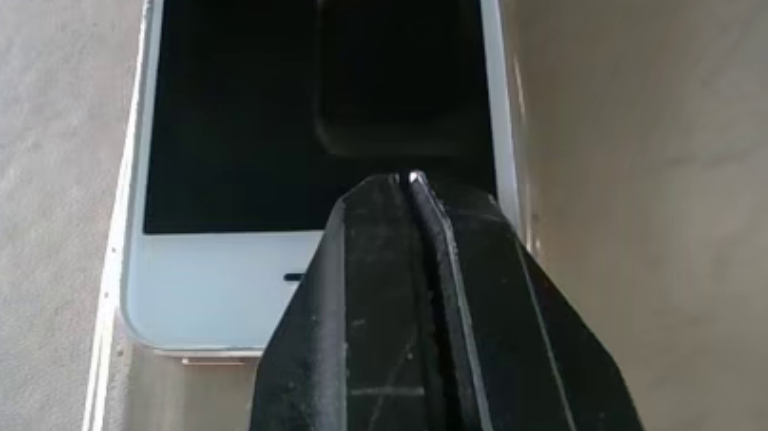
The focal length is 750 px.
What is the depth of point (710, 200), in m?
0.105
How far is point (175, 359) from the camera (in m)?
0.104
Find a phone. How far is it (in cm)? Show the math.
Position in the image: (322, 48)
Edges: (141, 36), (500, 18)
Apparent size = √((500 − 141)² + (36 − 18)²) = 359 px
True size ≈ 5.4 cm
Distance from the camera = focal length × true size / apparent size = 750 × 5.4 / 359 = 11.3 cm
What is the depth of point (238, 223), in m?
0.101
